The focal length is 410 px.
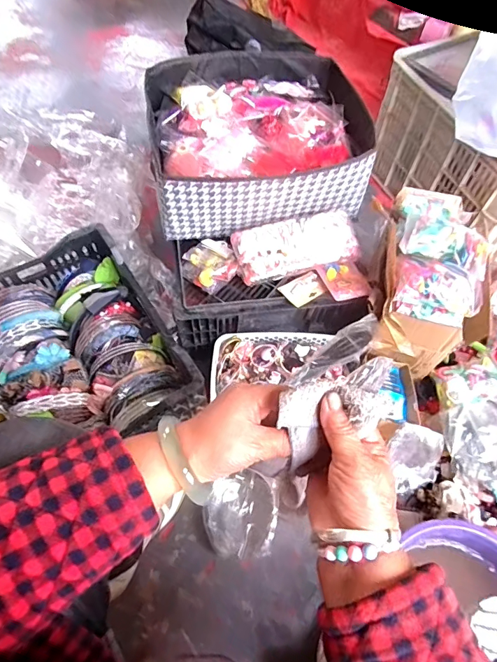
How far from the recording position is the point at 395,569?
261mm

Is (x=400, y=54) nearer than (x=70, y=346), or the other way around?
(x=70, y=346)

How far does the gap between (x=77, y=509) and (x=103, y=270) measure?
2.036 ft

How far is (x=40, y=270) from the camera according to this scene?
0.80m

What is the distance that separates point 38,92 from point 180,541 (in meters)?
1.54

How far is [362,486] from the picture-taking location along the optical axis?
282 mm

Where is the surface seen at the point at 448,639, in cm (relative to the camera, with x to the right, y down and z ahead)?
(12.2, 18.9, 24.1)

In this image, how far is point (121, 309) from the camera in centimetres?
77.3

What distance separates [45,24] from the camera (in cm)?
167.1

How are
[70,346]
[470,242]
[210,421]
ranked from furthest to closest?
[70,346]
[470,242]
[210,421]

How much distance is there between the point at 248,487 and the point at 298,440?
0.50 metres

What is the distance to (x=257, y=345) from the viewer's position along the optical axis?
2.730 ft

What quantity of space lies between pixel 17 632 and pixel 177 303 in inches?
22.83

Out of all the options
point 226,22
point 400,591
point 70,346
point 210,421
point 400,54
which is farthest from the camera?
point 226,22

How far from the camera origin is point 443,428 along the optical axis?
814 millimetres

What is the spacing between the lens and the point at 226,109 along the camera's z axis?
78.8cm

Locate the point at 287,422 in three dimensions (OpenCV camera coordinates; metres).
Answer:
(0.029, 0.069, 0.303)

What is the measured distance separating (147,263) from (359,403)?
0.82 m

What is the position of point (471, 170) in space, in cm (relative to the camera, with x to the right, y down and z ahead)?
(51.0, -36.5, 94.4)

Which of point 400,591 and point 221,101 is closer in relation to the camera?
point 400,591

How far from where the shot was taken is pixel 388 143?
3.816 ft

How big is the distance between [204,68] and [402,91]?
1.698 feet

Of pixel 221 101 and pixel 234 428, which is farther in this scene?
pixel 221 101
